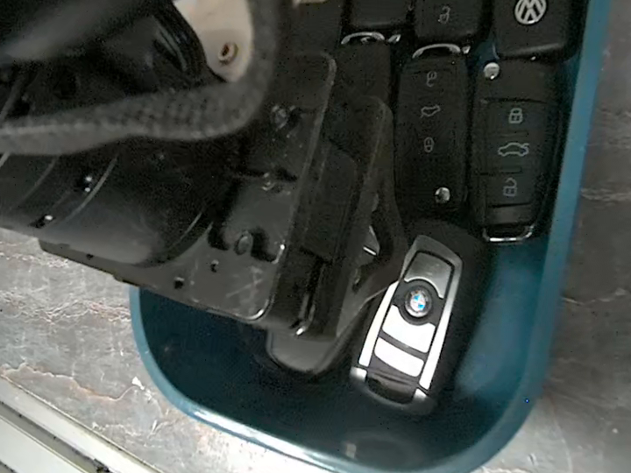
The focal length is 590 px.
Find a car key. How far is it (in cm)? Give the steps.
Position in the image: (516, 94)
Opposite edges: (514, 240), (517, 60)
Size in the image = sqrt((517 - 514)^2 + (240 - 60)^2) = 180 px
Actual size ≈ 6.7 cm
Distance = focal length * actual size / size in the image = 590 * 6.7 / 180 = 22.0 cm
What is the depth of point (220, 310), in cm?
15.0
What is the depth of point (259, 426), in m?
0.215
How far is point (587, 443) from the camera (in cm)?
22.5
